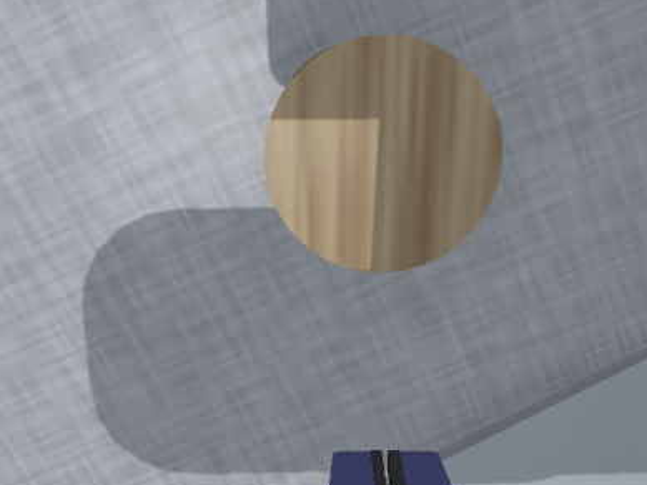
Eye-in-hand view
distance from camera to the spot at pixel column 503, row 455 (cm): 19.4
measured distance the cylinder near column 383, row 153 to the spot at pixel column 88, row 434 (cm): 12.8
closer to viewer the cylinder near column 383, row 153 vs the tile near column 609, row 465: cylinder
d(the spot at pixel column 123, row 190, the tile near column 609, row 465) (cm): 15.9
spatial distance the spot at pixel column 353, row 374 to the spot at pixel column 330, row 248 (cm): 7.5
distance from camera to the spot at pixel column 353, row 374 (cm): 19.1
the spot at pixel column 330, row 248-the spot at pixel column 49, row 261 closer to camera: spot at pixel column 330, row 248
measured distance the spot at pixel column 120, row 246 to the spot at pixel column 503, row 455 (cm): 12.4
